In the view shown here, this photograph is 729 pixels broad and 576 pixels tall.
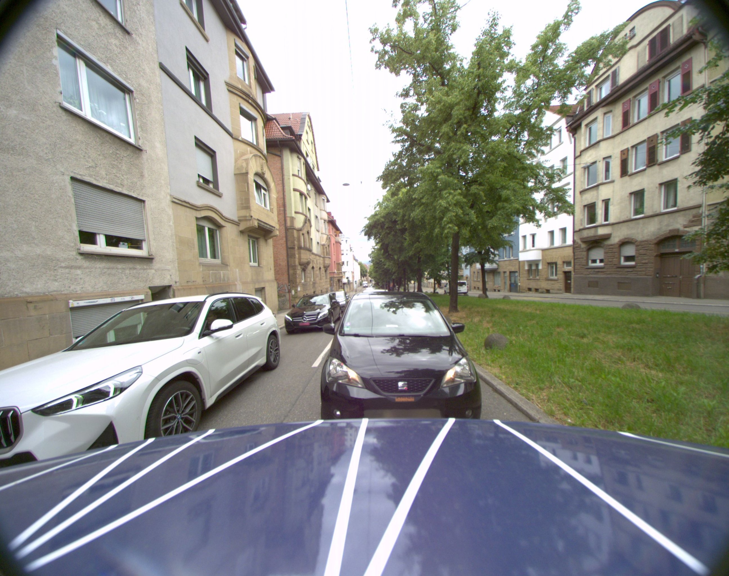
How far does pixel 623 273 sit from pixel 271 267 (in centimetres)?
2513

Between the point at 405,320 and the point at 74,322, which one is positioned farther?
the point at 74,322

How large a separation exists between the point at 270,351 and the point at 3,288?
483cm

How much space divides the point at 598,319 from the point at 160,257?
44.5ft

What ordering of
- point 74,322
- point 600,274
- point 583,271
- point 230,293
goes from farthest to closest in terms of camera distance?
point 583,271 → point 600,274 → point 230,293 → point 74,322

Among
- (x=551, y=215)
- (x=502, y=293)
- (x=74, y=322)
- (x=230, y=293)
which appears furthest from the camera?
(x=502, y=293)

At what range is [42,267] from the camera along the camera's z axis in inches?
204

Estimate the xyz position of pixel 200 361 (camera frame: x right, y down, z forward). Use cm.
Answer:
(-198, 85, 306)

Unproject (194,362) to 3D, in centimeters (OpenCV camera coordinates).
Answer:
(-201, 84, 300)

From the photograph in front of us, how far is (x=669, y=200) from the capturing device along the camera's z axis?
638 inches

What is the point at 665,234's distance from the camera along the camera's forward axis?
1590 cm

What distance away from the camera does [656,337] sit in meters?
5.42

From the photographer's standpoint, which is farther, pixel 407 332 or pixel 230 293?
pixel 230 293

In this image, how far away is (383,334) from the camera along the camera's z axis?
4762 mm

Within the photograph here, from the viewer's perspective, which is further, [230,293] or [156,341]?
[230,293]

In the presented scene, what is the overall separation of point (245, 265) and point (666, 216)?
25197mm

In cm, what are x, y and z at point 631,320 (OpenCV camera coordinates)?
(780, 86, 751)

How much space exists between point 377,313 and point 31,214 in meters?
7.15

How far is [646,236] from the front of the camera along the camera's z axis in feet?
55.9

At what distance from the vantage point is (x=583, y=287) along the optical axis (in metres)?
22.2

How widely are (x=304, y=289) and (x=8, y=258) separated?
1978 cm

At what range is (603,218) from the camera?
778 inches

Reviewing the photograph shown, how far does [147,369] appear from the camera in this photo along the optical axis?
98.1 inches
